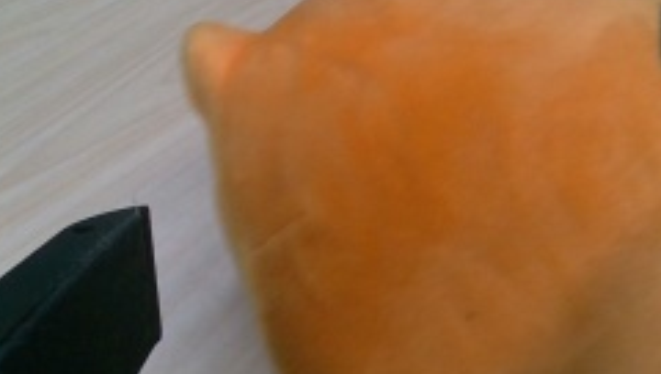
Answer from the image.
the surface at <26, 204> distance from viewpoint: 0.21 m
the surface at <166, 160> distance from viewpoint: 0.22 m
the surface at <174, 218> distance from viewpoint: 0.21 m
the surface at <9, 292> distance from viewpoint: 0.07 m
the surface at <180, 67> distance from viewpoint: 0.24 m
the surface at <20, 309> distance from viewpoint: 0.07 m
